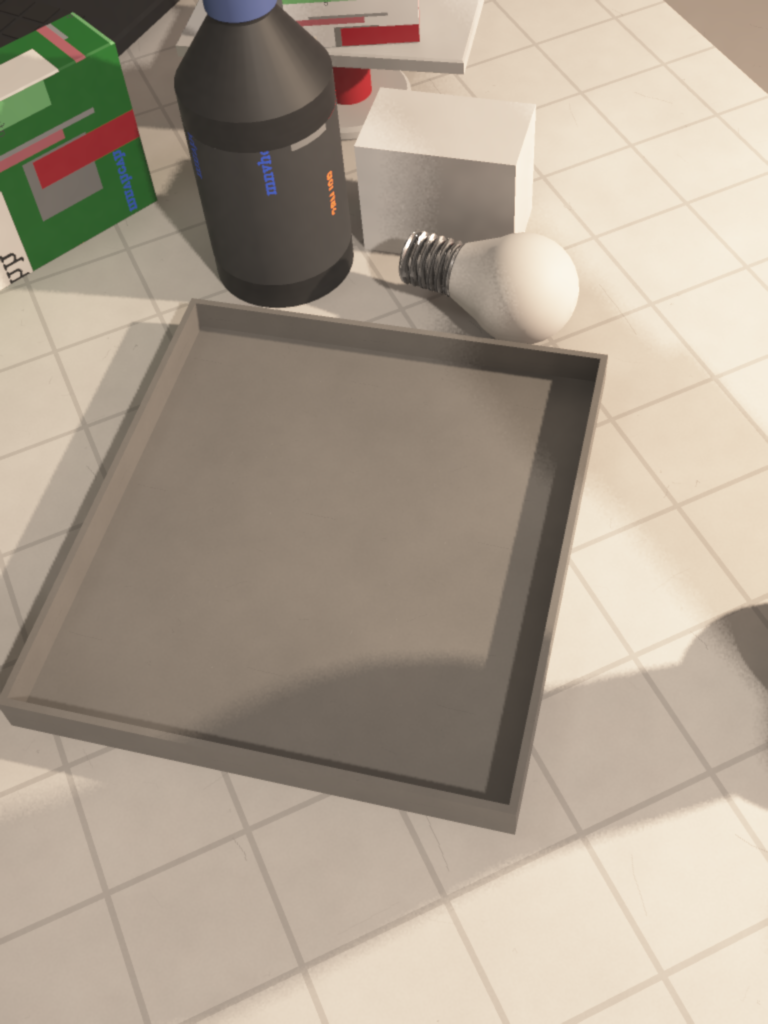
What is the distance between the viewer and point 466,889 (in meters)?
0.412

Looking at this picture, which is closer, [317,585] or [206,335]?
[317,585]

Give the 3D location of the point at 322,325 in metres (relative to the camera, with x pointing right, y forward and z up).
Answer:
(-0.028, 0.553, 0.085)

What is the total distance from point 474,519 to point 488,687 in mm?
77

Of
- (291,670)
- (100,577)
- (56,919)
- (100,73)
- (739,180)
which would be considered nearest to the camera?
(56,919)

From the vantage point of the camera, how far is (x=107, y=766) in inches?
17.62

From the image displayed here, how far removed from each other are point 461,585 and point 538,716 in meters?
0.063

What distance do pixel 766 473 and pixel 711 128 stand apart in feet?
0.753

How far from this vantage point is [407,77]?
0.684 metres

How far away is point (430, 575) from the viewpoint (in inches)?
19.04

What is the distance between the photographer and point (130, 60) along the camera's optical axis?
712mm

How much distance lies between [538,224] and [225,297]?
160mm

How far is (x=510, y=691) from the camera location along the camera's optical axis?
45.1 centimetres

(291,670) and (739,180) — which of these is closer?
(291,670)

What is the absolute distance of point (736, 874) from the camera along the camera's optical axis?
409mm

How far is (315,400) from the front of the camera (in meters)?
0.542

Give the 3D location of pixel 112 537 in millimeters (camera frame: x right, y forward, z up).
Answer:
(-113, 505, -11)
